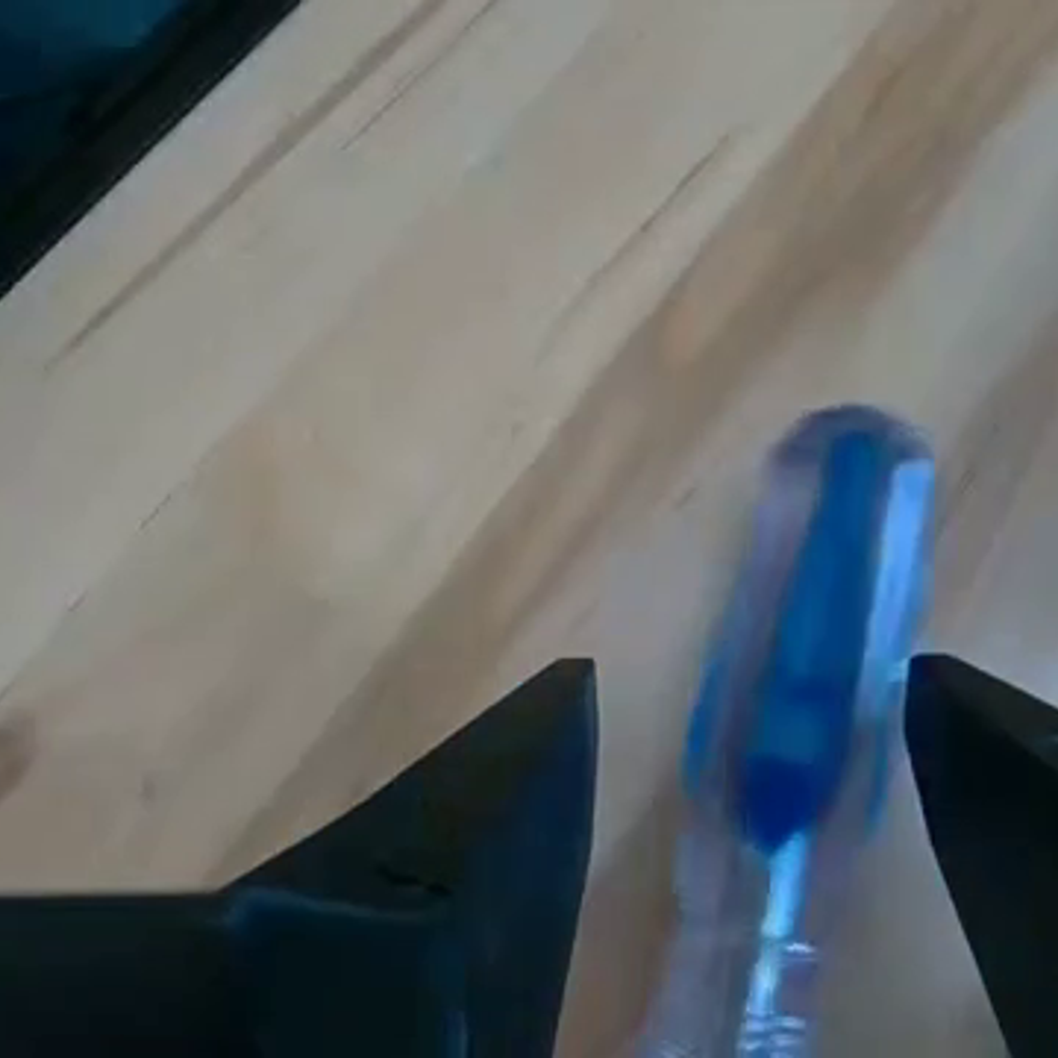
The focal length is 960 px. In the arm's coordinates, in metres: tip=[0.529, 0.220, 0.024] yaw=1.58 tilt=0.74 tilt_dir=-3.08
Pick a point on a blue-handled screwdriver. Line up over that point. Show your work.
Blue-handled screwdriver: at (806, 633)
Spot straight below the gripper: (757, 723)
Gap right in the image ≈ 0.007 m
Gap up in the image ≈ 0.012 m
Image right, in the arm's axes = (cos(yaw), sin(yaw)) = (cos(1.58), sin(1.58)) = (-0.009, 1.000)
Image up, in the arm's axes = (-sin(yaw), cos(yaw)) = (-1.000, -0.009)
Move = gap right * image right + gap up * image up = 0.007 * (-0.009, 1.000) + 0.012 * (-1.000, -0.009) = (-0.012, 0.007) m
Goal = tip + move = (0.529, 0.220) + (-0.012, 0.007) = (0.517, 0.227) m
Length of the move = sqrt((-0.012)^2 + 0.007^2) = 0.014 m
Already lined up (within 0.02 m)? 0.014 < 0.02, so yes
